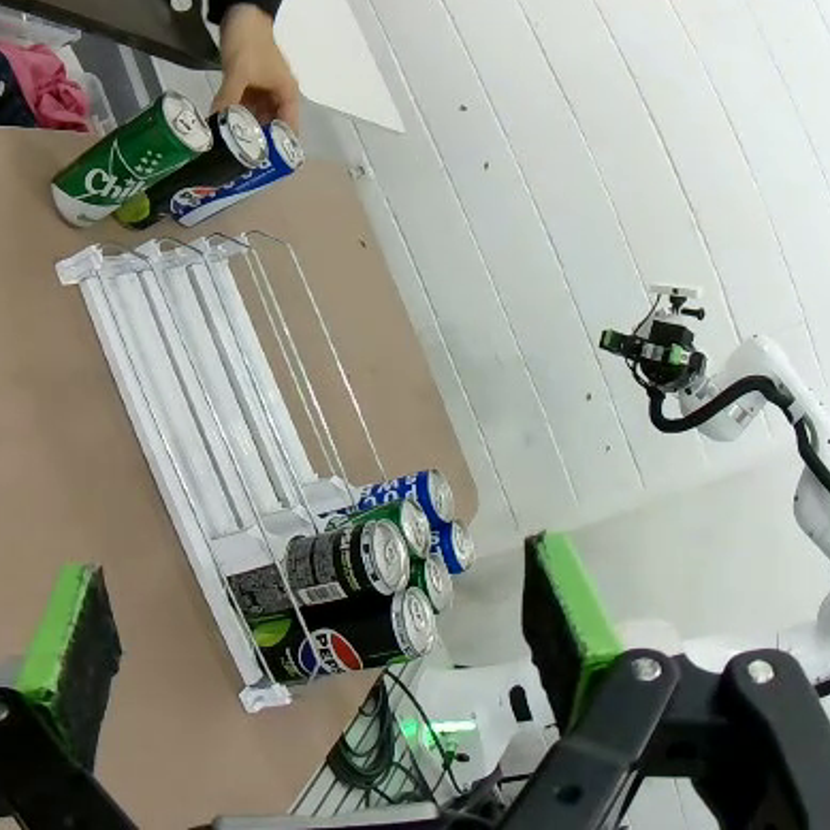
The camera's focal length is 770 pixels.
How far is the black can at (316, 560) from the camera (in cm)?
56.0
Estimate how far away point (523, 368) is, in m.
2.098
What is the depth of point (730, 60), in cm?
181.7
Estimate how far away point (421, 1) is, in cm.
205.8
